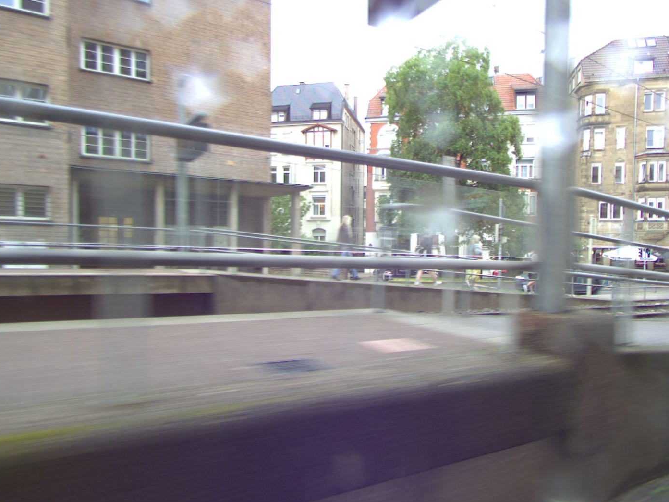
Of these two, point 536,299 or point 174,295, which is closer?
point 536,299

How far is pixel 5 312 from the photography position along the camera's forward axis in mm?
8439

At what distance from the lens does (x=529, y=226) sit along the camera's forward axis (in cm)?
256

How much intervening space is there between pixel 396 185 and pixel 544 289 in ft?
90.4

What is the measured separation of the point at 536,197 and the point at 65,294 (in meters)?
8.84

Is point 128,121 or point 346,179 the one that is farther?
point 346,179

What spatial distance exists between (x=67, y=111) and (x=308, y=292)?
9771mm

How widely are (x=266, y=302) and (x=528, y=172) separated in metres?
8.49

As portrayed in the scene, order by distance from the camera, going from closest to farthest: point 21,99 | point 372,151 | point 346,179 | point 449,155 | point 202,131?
1. point 21,99
2. point 202,131
3. point 372,151
4. point 449,155
5. point 346,179

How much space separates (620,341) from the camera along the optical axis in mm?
3019

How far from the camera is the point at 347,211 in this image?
5872cm

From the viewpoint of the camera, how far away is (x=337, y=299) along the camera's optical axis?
37.7 feet

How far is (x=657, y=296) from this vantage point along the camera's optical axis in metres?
18.9

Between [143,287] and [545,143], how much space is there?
26.5ft

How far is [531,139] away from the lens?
8.68ft

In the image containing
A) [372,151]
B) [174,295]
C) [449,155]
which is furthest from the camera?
[174,295]

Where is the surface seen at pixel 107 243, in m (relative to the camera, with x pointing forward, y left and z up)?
(1.43, 0.68, 0.02)

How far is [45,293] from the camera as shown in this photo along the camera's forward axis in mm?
8685

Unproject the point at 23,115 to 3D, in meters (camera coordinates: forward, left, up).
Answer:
(1.32, 0.85, 0.36)

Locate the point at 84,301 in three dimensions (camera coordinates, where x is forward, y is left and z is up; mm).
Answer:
(9062, 4745, -928)

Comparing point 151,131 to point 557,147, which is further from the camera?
point 557,147

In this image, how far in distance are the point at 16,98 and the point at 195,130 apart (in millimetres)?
520

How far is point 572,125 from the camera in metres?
2.53
